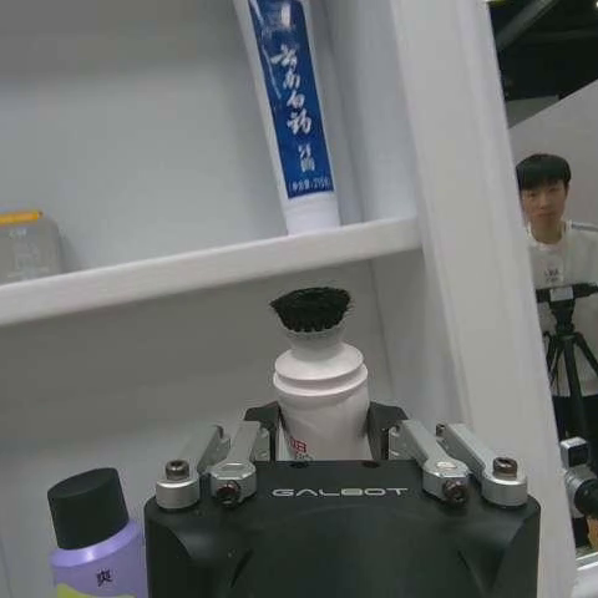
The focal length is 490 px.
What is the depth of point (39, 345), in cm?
30.3
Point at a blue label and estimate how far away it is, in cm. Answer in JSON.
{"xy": [293, 113], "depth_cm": 27.6}
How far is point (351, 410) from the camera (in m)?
0.20
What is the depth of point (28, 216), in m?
0.27
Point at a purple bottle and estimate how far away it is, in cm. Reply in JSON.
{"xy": [96, 548], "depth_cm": 23.0}
